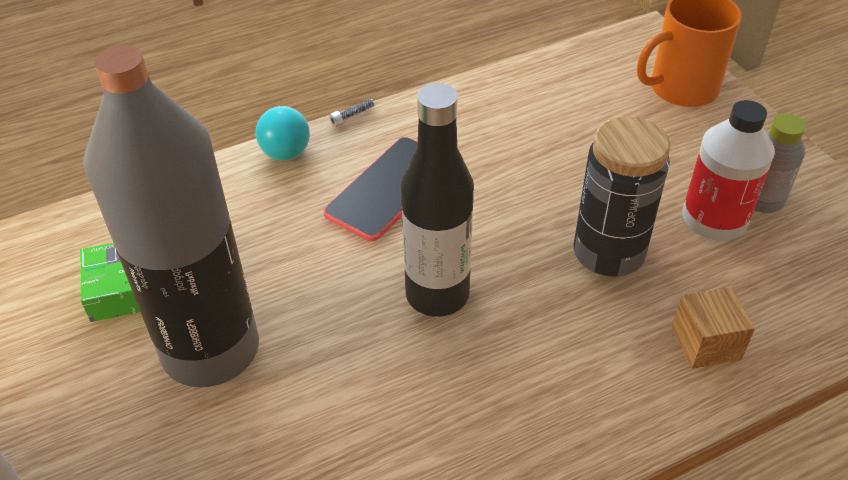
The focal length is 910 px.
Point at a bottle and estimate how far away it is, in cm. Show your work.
Position in the image: (169, 224)
Opposite edges: (111, 236), (223, 193)
Size in the image = sqrt((223 - 111)**2 + (236 - 193)**2) = 120 px
Physical size ~ 8.4 cm
Depth = focal length * physical size / size in the image = 910 * 8.4 / 120 = 63.7 cm
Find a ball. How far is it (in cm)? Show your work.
Position in the image: (282, 133)
Opposite edges: (283, 106), (283, 160)
Size in the image = 160 - 106 = 54 px
Physical size ~ 5.6 cm
Depth = focal length * physical size / size in the image = 910 * 5.6 / 54 = 94.4 cm
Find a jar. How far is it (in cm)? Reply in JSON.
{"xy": [621, 195], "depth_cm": 77.2}
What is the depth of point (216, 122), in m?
2.337
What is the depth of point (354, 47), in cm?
254.9
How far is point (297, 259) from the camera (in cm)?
87.6
